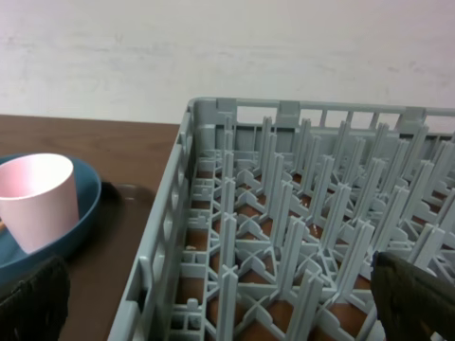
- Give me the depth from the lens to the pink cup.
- 310 millimeters
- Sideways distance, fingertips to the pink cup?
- left by 187 millimeters
